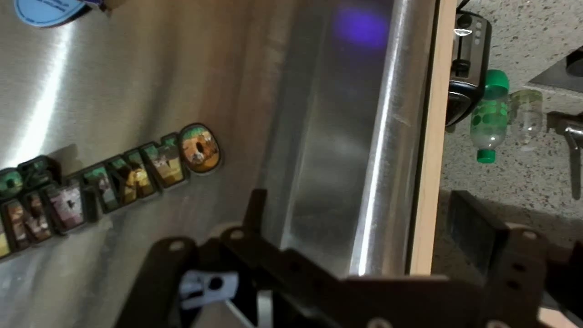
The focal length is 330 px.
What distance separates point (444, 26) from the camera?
0.336 metres

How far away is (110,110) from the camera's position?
8.67 inches

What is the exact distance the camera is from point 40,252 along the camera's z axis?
7.72 inches

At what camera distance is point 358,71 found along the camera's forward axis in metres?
0.245

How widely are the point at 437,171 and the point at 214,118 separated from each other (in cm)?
20.8

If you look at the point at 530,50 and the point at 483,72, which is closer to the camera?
the point at 483,72

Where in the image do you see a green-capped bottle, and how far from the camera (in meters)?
(489,115), 0.920 meters

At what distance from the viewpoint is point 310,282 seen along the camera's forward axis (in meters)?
0.086

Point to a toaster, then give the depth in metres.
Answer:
(473, 64), 0.742 metres

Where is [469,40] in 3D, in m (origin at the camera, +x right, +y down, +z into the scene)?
(0.398, -0.283, 0.759)

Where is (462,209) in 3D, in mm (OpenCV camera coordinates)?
(74, 20, 147)

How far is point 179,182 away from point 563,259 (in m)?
0.187

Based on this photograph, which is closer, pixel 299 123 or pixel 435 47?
pixel 299 123

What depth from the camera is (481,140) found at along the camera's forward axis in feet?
3.051

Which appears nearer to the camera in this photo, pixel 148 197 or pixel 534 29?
pixel 148 197

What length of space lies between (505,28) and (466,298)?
0.918 meters

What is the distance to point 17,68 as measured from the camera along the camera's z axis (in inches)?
8.73

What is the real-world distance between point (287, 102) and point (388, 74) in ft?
0.259

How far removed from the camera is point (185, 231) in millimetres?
206
